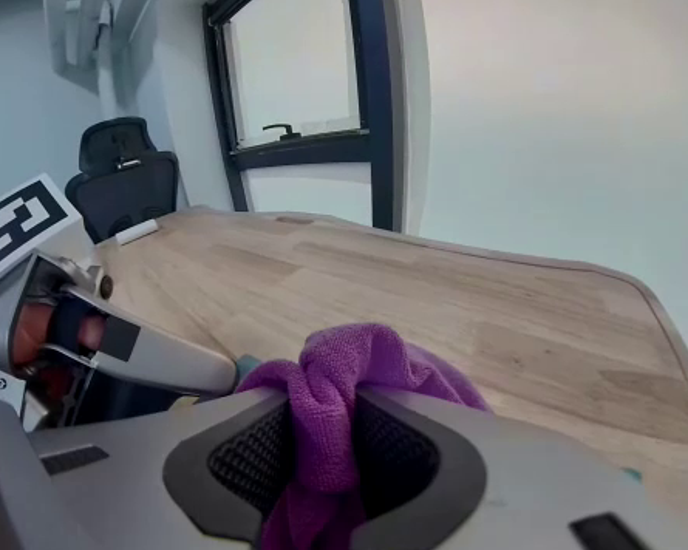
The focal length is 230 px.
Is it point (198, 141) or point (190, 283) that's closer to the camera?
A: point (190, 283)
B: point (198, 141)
A

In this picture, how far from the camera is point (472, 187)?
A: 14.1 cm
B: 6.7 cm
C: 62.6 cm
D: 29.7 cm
C

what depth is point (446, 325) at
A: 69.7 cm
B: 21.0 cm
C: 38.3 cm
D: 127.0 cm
B

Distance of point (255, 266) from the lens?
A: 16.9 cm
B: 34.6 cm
B

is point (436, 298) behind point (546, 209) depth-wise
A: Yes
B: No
B

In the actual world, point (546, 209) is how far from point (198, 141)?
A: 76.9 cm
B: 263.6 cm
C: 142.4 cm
C

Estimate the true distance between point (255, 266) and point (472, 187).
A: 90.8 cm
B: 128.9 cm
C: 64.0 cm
C

